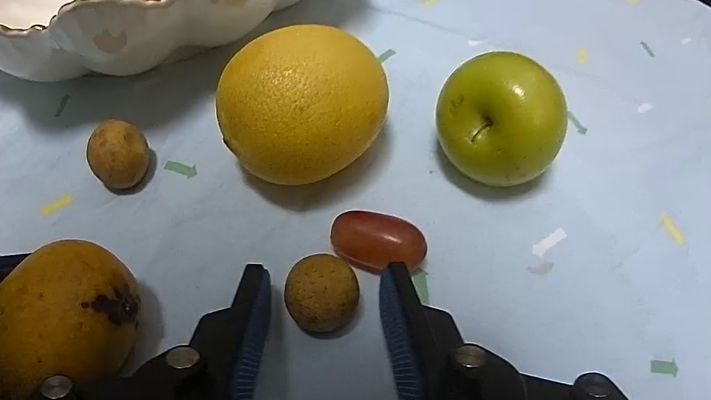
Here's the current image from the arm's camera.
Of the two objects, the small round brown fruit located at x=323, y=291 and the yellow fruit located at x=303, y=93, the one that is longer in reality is the yellow fruit.
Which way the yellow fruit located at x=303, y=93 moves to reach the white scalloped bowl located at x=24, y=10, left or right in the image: left.
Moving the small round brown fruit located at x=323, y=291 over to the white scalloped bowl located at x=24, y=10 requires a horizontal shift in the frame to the left.
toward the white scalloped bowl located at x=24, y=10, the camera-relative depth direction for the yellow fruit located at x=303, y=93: farther
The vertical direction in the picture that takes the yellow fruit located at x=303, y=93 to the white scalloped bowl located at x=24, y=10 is up.
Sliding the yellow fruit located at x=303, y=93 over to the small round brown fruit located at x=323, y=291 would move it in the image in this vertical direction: down.
